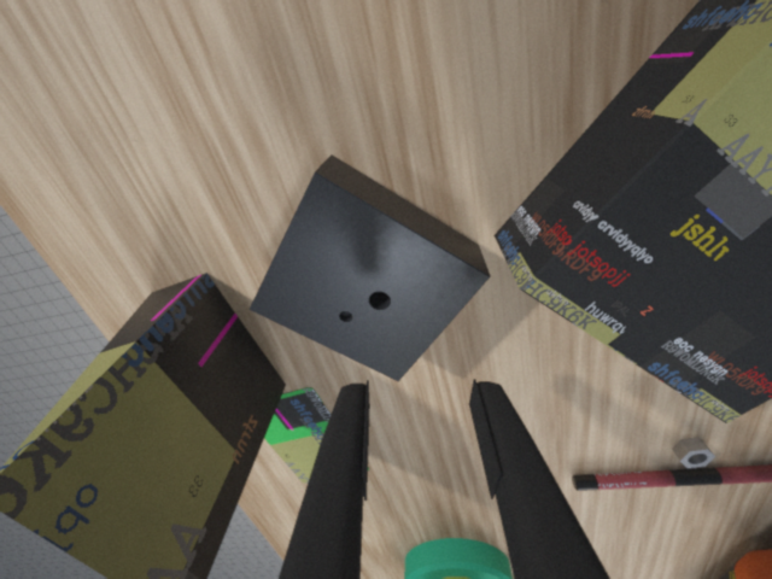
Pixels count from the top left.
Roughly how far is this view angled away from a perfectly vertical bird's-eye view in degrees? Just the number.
31
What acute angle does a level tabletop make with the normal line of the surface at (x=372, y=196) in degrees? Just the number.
0
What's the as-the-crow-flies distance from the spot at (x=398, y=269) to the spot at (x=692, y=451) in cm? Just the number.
21.3
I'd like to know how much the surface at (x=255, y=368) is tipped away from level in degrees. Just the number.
90
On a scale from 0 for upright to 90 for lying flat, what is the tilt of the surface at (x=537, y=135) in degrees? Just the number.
90
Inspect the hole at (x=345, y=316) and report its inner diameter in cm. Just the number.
0.6
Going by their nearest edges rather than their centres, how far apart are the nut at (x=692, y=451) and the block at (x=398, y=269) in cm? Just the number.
17.9
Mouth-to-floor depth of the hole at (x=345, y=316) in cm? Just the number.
0.4
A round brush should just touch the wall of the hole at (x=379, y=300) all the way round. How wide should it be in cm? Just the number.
0.9
